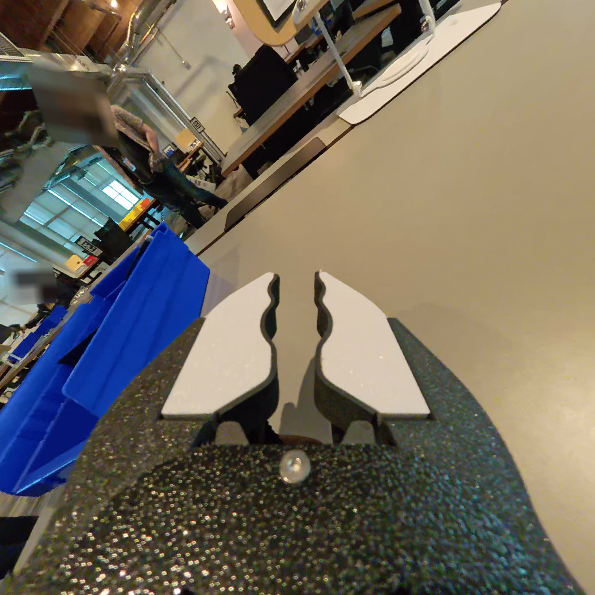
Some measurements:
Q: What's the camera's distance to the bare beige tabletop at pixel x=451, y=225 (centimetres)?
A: 18.4 centimetres
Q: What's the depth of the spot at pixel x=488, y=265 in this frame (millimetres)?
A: 150 millimetres
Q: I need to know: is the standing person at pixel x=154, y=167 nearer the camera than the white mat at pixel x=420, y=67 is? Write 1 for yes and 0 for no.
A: 0
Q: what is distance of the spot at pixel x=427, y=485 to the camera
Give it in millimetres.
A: 48 millimetres
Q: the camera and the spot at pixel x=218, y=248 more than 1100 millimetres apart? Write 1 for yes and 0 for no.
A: 0
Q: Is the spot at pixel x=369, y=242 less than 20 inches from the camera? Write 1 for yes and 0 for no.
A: 1
